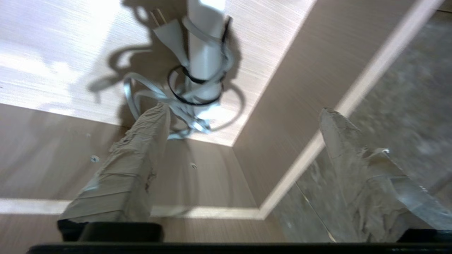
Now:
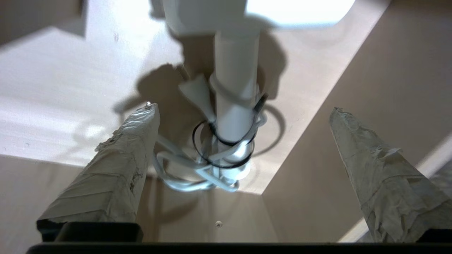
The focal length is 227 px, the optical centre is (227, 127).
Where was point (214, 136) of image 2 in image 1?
[187, 78]
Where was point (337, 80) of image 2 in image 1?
[295, 35]
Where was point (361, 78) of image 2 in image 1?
[314, 30]
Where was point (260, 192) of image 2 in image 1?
[231, 145]
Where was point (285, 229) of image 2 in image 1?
[252, 169]
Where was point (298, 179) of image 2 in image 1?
[264, 125]
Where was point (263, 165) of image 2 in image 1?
[232, 116]
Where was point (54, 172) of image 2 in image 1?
[30, 118]
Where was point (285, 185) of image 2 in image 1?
[253, 133]
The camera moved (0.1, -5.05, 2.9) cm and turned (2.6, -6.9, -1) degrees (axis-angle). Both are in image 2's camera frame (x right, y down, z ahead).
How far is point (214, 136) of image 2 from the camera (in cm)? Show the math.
Match in image 1: (187, 78)
Lens distortion: small
Corrected for the turn = (187, 78) rotated by (-2.6, 6.9, 1) degrees = (216, 89)
Parallax in y = 89 - 136 = -47 px
Pixels from centre = 89 - 127 = -38 px
Depth = (focal length * move down - pixels from centre * move ahead) / parallax = (227 * (-5.05) - (-38) * 2.9) / (-47) = (-1146.35 - (-110.2)) / (-47) = -1036.15 / (-47) = 22.0 cm
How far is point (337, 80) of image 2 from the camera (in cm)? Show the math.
Match in image 1: (295, 35)
Lens distortion: small
Corrected for the turn = (295, 35) rotated by (-2.6, 6.9, 1) degrees = (326, 44)
Parallax in y = 44 - 80 = -36 px
Pixels from centre = 44 - 127 = -83 px
Depth = (focal length * move down - pixels from centre * move ahead) / parallax = (227 * (-5.05) - (-83) * 2.9) / (-36) = (-1146.35 - (-240.7)) / (-36) = -905.65 / (-36) = 25.2 cm
